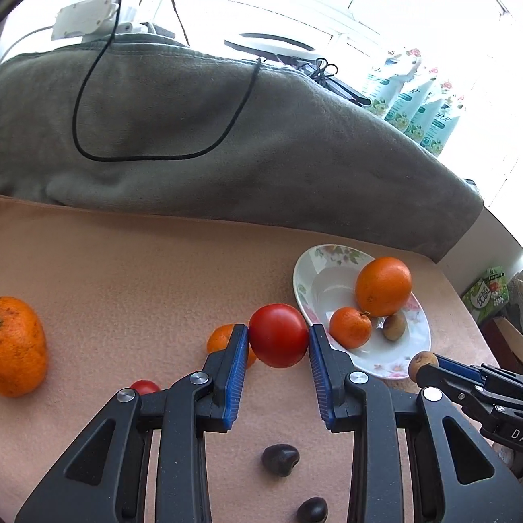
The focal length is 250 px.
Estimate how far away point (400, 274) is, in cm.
24.6
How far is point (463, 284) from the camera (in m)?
0.634
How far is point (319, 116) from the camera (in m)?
0.210
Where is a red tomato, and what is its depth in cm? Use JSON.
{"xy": [278, 331], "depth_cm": 11.0}
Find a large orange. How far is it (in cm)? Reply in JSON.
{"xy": [383, 285], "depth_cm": 23.8}
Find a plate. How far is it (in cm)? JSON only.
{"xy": [324, 274], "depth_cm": 27.6}
